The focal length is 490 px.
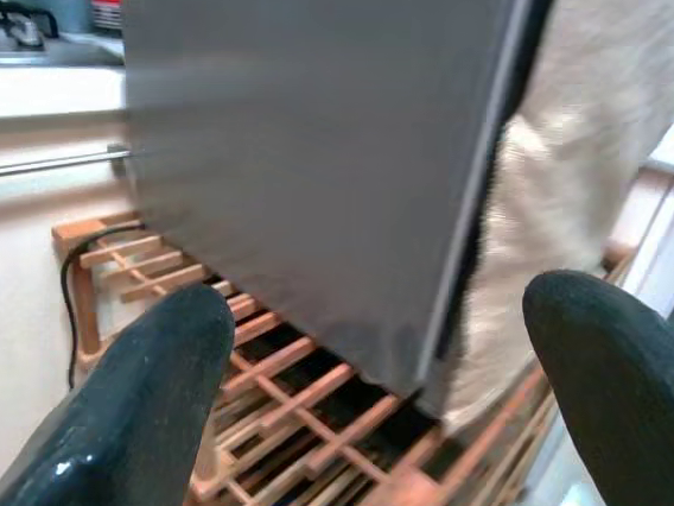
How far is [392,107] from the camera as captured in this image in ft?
0.949

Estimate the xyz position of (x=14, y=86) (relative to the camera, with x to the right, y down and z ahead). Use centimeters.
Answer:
(-31.4, -16.3, 47.1)

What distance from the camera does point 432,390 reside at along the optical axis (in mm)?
341

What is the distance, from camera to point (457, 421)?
355 millimetres

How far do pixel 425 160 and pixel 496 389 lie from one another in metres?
0.217

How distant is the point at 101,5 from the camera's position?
32.07 inches

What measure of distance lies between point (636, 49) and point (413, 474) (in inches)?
11.64

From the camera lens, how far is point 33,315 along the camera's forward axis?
589 millimetres

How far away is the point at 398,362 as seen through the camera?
0.340 metres

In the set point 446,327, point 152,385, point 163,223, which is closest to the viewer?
point 152,385

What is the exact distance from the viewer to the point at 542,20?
23.1cm

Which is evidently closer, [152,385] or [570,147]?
[152,385]

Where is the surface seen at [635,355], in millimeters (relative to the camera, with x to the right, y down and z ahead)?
(42, 15, 68)

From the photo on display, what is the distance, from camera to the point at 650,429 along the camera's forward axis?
0.064 metres

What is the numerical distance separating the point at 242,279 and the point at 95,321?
0.276 meters

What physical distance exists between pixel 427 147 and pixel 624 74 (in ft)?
0.419

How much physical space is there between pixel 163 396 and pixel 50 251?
0.595 m

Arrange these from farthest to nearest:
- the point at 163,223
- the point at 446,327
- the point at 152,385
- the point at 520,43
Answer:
the point at 163,223
the point at 446,327
the point at 520,43
the point at 152,385

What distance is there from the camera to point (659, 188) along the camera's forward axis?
0.631 m

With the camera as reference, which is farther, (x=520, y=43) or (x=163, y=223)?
(x=163, y=223)

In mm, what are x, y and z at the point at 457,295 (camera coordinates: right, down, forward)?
(73, 26, 295)

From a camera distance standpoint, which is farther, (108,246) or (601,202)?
(108,246)

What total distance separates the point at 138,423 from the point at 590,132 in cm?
30.6
